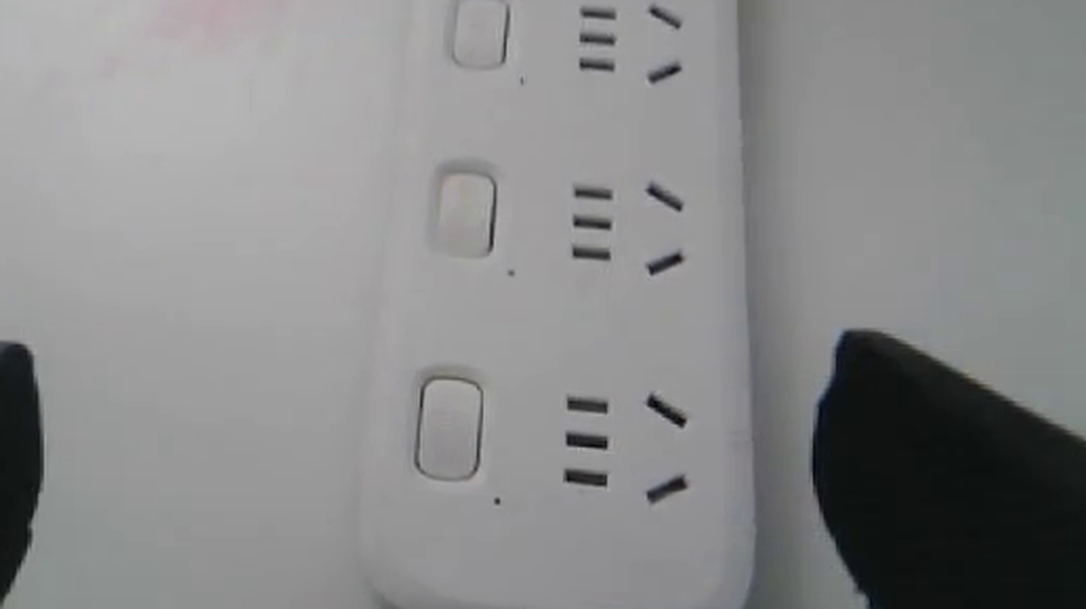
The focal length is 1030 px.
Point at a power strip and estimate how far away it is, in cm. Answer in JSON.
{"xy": [559, 486], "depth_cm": 18.4}
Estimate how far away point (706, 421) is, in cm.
18.9
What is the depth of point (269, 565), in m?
0.208
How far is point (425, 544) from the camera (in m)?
0.181
